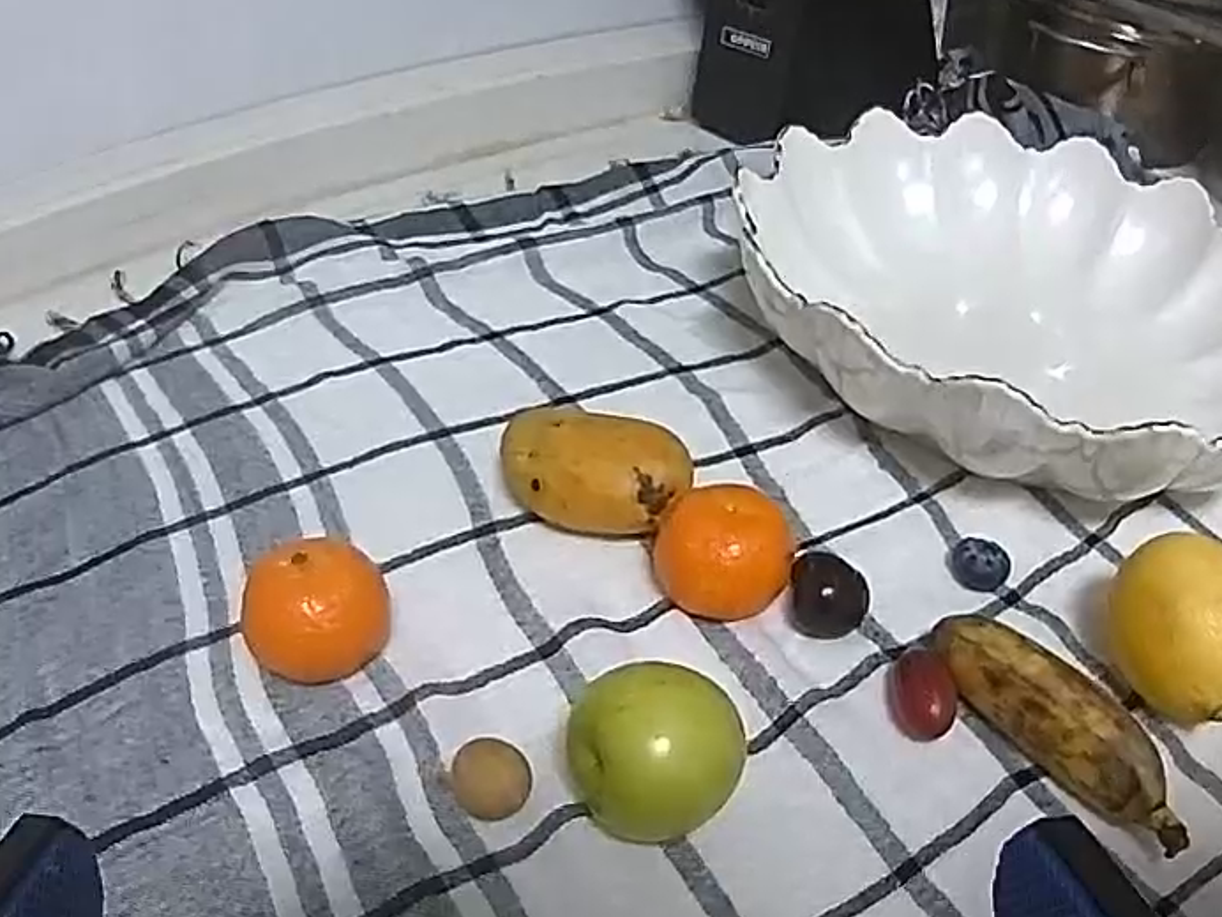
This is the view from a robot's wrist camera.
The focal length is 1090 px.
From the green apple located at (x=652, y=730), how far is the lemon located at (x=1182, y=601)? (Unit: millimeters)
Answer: 172
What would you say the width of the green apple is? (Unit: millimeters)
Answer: 47
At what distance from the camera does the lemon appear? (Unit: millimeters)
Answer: 294
